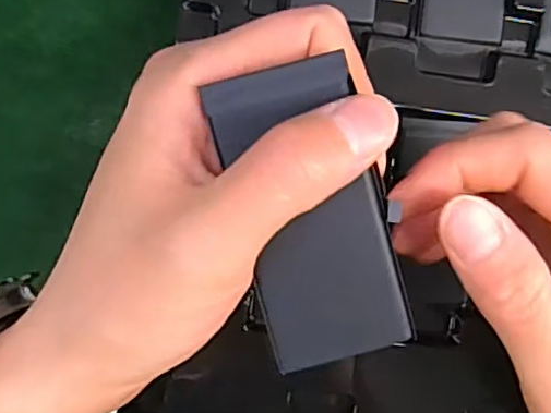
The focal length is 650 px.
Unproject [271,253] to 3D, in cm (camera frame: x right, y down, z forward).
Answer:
(0.0, 1.2, 16.9)

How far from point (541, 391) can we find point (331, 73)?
0.326 feet

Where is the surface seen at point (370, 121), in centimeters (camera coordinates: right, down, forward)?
(2.3, -2.0, 15.3)

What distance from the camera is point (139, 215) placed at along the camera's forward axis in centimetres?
16.1

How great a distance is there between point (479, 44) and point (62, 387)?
194 mm

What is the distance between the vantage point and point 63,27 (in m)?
0.29

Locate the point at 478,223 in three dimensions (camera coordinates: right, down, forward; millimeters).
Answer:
(52, 5, 162)

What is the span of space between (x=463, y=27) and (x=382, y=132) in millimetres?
129

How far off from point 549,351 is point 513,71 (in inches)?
5.29

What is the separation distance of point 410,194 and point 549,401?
0.07 metres

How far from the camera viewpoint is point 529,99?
25.6 centimetres

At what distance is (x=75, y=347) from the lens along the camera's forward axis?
176mm

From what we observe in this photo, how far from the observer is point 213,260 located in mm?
152

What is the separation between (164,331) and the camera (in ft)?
0.53

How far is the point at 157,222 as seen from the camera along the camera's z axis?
0.516 ft

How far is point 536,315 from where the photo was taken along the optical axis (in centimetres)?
16.0

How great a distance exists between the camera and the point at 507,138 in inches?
6.47
